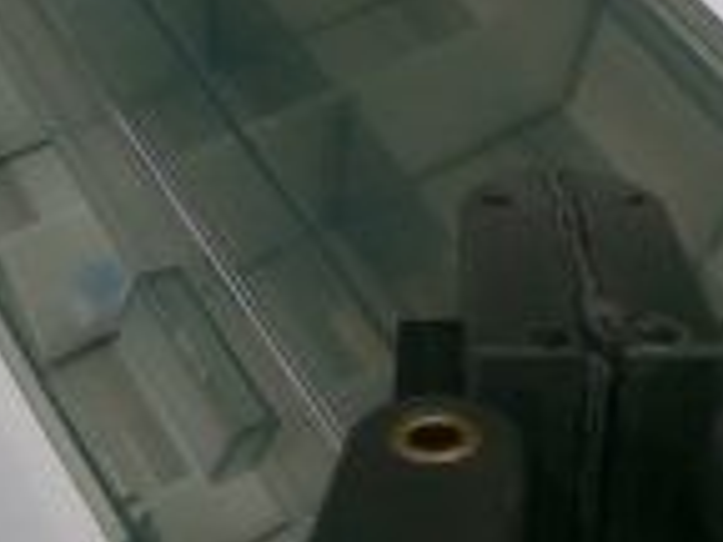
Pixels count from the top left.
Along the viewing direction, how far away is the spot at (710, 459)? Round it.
7 cm.
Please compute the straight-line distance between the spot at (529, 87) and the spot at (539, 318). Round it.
14 cm.
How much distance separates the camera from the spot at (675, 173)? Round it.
20 cm.
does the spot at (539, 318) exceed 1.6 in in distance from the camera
Yes.
